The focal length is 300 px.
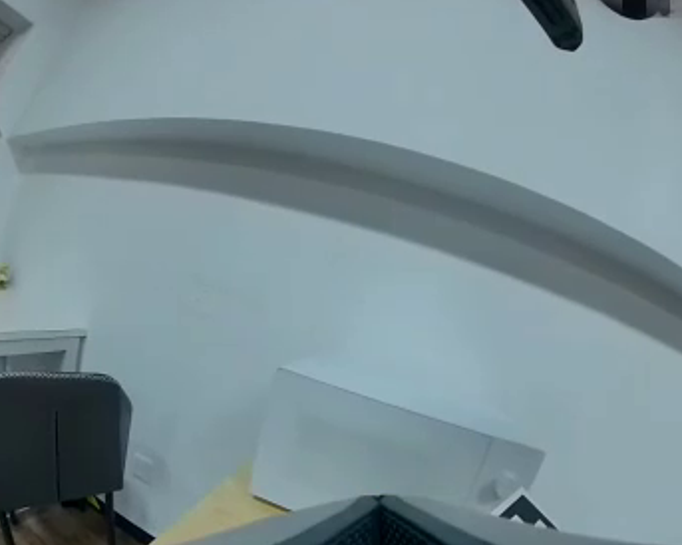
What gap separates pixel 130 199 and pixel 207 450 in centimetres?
91.6

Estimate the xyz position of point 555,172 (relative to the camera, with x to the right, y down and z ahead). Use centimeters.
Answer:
(46.3, -24.8, 58.6)

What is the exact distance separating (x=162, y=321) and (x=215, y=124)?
60.5 centimetres

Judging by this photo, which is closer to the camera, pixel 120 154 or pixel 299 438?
pixel 299 438

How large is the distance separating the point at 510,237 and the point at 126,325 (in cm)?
122.1

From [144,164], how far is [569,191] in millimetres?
1309

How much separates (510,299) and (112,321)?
127.4 centimetres

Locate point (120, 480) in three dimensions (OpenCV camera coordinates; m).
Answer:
(-0.636, 0.526, 0.602)

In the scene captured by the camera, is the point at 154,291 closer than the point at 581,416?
No

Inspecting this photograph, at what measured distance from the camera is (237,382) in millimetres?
800

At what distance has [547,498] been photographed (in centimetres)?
56.3

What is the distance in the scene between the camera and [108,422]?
56.6 cm

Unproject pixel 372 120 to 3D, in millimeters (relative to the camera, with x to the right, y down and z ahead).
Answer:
(68, -354, 690)

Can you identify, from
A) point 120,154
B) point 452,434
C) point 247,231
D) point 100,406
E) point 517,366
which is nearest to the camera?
point 452,434

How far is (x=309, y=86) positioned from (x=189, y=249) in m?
0.571

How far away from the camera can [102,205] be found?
1.050m

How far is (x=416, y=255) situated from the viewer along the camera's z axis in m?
0.769

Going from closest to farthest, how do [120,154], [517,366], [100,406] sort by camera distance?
[100,406], [517,366], [120,154]

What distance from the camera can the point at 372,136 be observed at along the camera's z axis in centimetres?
68.3

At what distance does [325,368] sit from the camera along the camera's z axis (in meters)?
0.533

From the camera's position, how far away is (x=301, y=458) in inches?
16.21

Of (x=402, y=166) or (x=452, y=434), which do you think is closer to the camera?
(x=452, y=434)

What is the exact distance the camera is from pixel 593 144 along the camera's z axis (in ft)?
1.897
